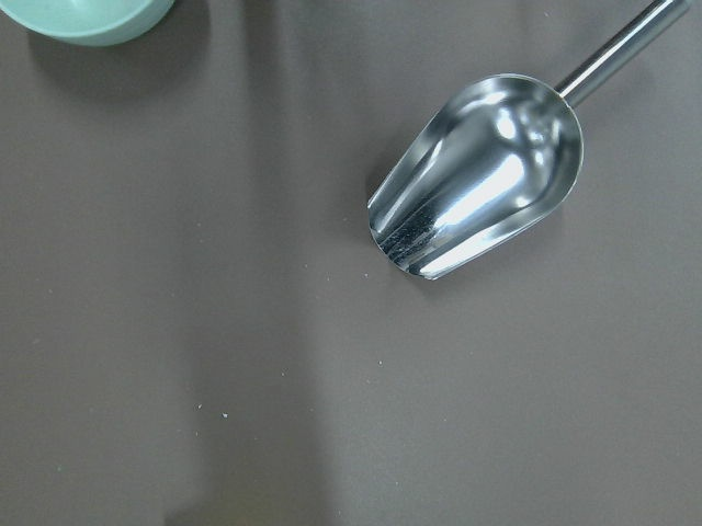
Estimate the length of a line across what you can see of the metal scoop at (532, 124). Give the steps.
True size ≈ 8.3 cm
Opposite edges: (484, 79), (580, 168)
Size in the image = √((580 − 484)² + (168 − 79)²) = 131 px
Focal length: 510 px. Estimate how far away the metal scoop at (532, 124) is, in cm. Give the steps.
Depth = focal length × true size ÷ size in the image = 510 × 8.3 ÷ 131 = 32.3 cm
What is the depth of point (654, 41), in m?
0.355
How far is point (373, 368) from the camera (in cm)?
36.2
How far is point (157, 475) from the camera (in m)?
0.368
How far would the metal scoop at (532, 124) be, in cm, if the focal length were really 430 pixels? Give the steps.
Depth = focal length × true size ÷ size in the image = 430 × 8.3 ÷ 131 = 27.2 cm
